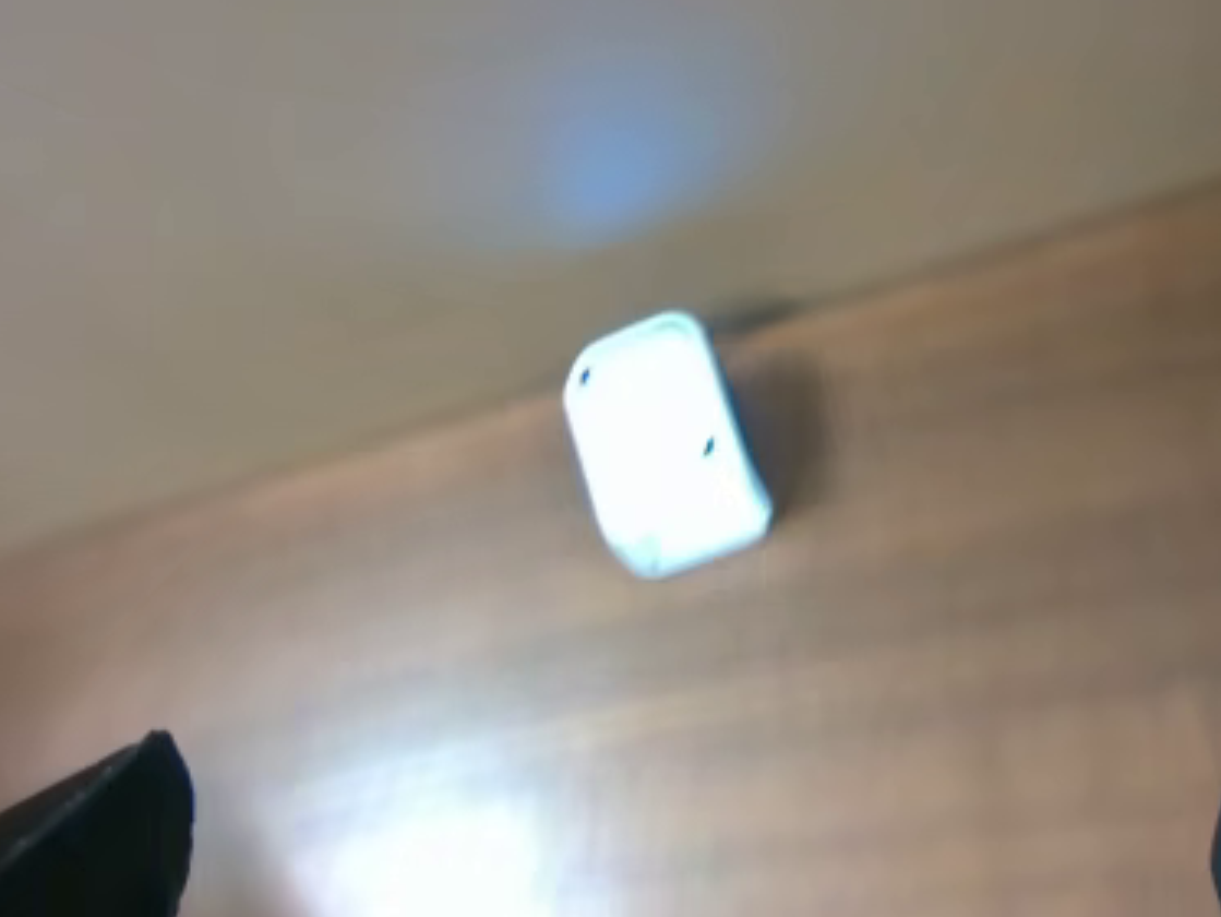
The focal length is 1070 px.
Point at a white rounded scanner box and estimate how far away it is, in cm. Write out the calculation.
Position in the image: (682, 499)
Endpoints: (615, 330), (702, 560)
Apparent size = √((702 − 615)² + (560 − 330)²) = 246 px
Physical size ≈ 14.9 cm
Distance from the camera = focal length × physical size / apparent size = 1070 × 14.9 / 246 = 64.8 cm
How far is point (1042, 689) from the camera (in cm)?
54.4
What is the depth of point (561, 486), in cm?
72.6
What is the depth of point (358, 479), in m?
0.802
